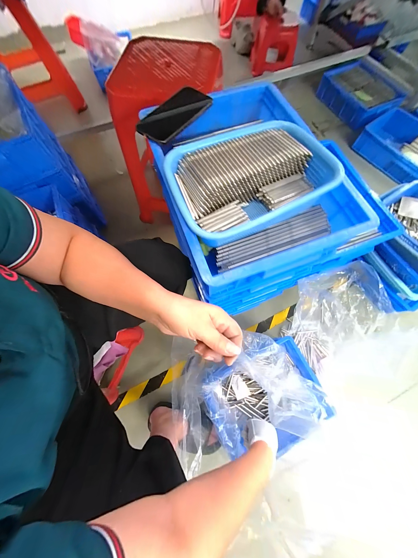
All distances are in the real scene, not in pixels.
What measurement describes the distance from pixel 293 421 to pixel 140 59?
1.09m

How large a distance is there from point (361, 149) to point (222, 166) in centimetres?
124.8

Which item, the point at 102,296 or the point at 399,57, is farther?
the point at 399,57

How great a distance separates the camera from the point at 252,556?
37.2cm

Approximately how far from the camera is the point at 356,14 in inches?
52.93

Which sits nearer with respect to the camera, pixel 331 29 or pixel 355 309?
pixel 355 309

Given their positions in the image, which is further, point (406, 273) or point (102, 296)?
point (406, 273)

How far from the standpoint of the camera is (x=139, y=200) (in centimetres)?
75.0

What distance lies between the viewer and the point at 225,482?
11.29 inches

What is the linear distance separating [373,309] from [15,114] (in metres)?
1.33

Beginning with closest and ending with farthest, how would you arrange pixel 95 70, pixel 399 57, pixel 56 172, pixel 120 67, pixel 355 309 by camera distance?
pixel 120 67 → pixel 56 172 → pixel 355 309 → pixel 95 70 → pixel 399 57

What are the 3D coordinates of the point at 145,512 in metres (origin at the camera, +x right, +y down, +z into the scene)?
(-0.075, 0.272, 0.215)

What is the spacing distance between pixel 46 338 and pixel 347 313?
904 millimetres

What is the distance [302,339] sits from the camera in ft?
2.30

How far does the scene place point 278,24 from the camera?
3.765 feet

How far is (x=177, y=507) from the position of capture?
0.794 ft

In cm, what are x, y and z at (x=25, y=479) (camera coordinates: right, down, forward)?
(-14.7, 16.1, 14.8)

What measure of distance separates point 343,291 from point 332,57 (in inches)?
62.46

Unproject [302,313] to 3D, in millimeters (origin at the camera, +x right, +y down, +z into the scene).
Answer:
(360, 132, 708)

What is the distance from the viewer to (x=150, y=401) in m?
0.66

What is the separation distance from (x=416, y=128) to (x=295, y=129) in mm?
1274

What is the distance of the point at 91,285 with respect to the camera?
0.907 feet

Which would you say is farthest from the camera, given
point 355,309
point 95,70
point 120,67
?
point 95,70
